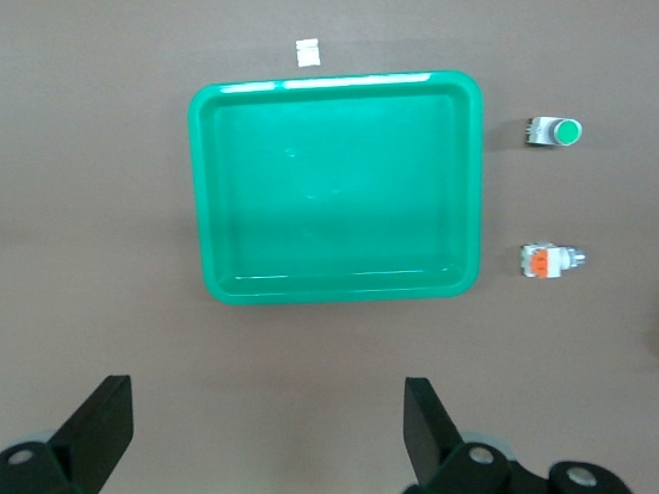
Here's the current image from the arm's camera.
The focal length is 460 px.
Operator: Need depth of the green tray from the camera.
a. 63.5 in
b. 31.7 in
c. 22.4 in
d. 44.9 in
Robot: c.
Operator: Measure the width of the green tray from the image.
a. 1.4 in
b. 3.0 in
c. 13.3 in
d. 6.3 in
Robot: c.
Operator: how far away is the small white tag from the camera in this shot
a. 13.6 in
b. 21.0 in
Robot: b.
Operator: What's the 3D distance the small white tag located at (x=307, y=50) to the green tray located at (x=336, y=184)?
a. 6.3 in
b. 1.9 in
c. 3.5 in
d. 1.0 in
Robot: a.
